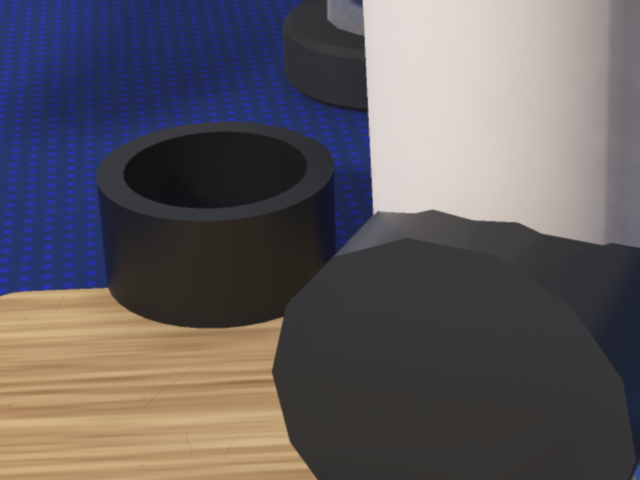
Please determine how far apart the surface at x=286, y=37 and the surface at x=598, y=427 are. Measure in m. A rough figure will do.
Looks like 0.55 m.
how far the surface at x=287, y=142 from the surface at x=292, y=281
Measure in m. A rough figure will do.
Around 0.07 m, point to point.
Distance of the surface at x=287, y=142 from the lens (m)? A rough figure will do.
It's roughly 0.66 m from the lens.
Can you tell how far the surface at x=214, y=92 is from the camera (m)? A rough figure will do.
The depth is 0.85 m.
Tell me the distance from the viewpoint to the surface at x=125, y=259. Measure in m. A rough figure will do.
Approximately 0.62 m.
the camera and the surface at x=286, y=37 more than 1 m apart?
no
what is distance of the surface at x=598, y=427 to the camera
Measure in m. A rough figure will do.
About 0.31 m.
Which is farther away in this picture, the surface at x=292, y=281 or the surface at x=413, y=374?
Probably the surface at x=292, y=281.
